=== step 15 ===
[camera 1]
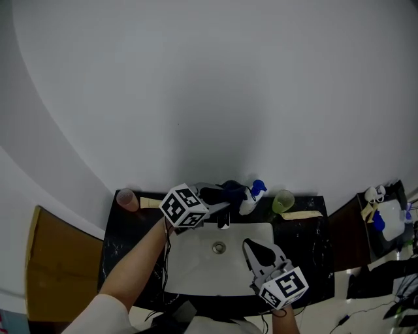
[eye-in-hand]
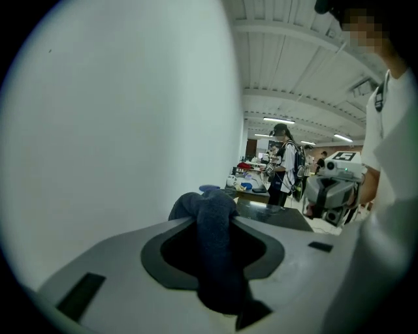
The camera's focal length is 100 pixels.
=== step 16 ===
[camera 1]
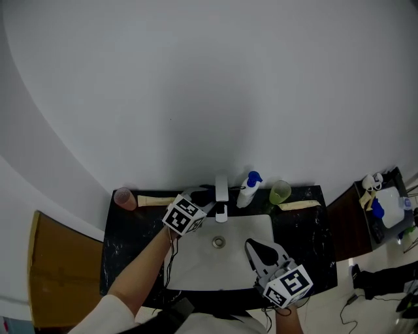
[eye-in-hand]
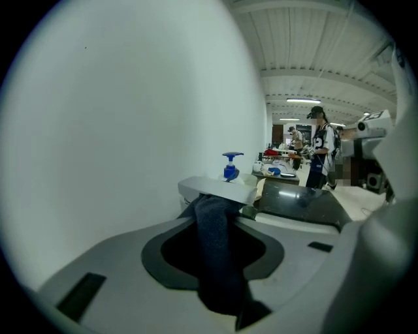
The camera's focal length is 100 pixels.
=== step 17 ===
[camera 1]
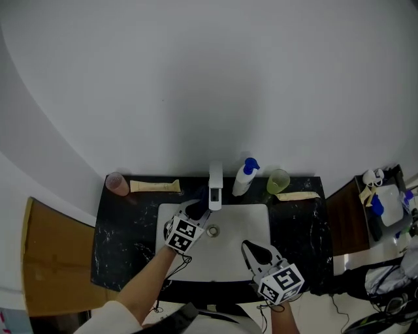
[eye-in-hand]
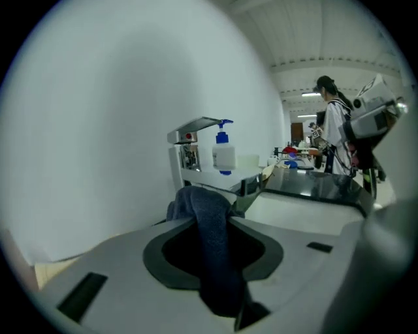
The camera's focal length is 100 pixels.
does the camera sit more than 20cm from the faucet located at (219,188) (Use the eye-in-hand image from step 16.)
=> no
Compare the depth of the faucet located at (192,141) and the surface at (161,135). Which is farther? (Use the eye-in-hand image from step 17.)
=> the surface at (161,135)
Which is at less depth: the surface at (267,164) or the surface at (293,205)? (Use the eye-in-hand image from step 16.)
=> the surface at (293,205)
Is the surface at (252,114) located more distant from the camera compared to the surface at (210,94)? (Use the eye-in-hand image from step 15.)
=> yes
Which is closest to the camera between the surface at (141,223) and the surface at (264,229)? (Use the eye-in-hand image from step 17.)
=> the surface at (264,229)
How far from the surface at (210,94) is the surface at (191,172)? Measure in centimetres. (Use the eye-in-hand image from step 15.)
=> ~32.3cm
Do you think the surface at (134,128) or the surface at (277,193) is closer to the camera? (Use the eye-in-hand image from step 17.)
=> the surface at (134,128)
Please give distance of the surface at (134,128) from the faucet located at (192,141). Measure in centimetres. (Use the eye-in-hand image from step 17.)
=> ~12.7cm
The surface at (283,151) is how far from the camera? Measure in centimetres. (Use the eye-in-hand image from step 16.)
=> ~288.7cm
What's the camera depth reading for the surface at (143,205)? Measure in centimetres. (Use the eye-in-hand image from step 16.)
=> ~13.6cm
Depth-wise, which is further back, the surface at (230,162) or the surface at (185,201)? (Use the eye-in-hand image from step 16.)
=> the surface at (230,162)
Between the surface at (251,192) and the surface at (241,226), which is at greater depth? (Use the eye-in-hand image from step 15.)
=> the surface at (251,192)
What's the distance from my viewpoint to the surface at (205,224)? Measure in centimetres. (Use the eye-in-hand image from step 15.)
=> ~9.0cm
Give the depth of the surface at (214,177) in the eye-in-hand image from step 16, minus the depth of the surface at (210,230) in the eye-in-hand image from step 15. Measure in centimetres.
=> 24.8cm
